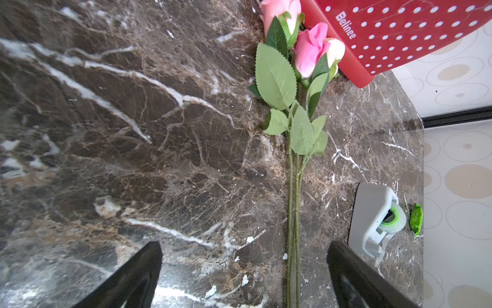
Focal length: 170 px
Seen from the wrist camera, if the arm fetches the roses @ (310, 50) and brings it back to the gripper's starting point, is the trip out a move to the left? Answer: No
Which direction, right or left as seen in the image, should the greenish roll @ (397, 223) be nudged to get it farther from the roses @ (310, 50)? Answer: Right
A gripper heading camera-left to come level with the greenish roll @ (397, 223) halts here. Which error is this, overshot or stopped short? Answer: Overshot
